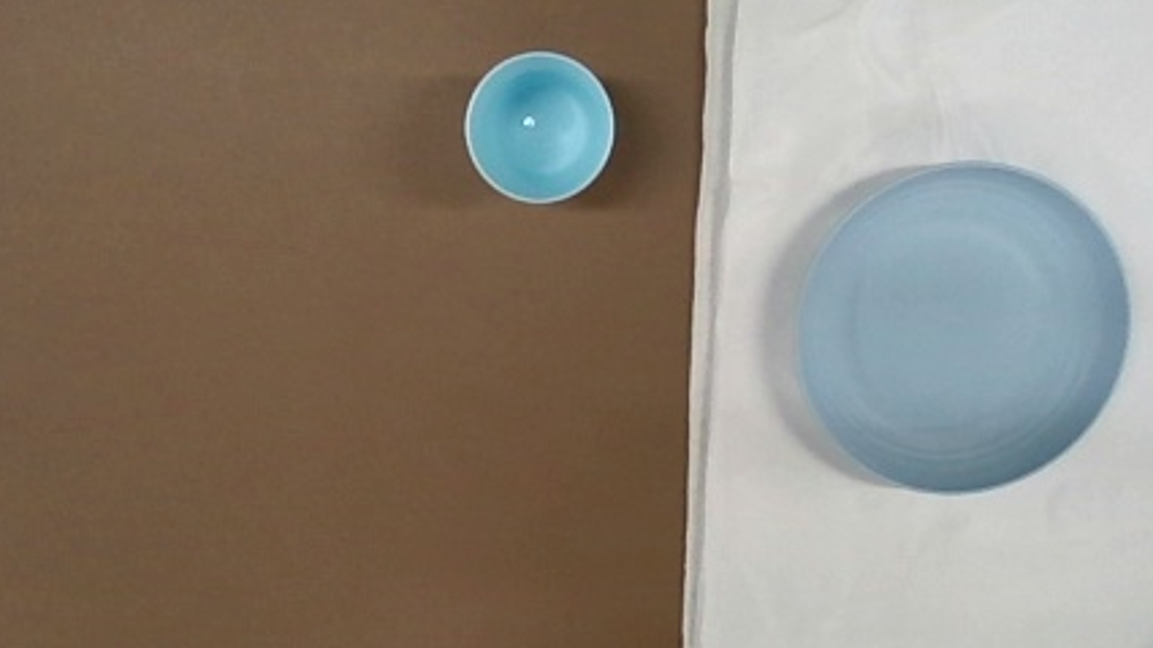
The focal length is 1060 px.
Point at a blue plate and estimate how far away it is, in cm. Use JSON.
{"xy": [967, 291], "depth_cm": 62.9}
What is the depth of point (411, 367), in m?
0.653
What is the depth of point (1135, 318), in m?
0.636
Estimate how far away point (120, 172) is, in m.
0.634
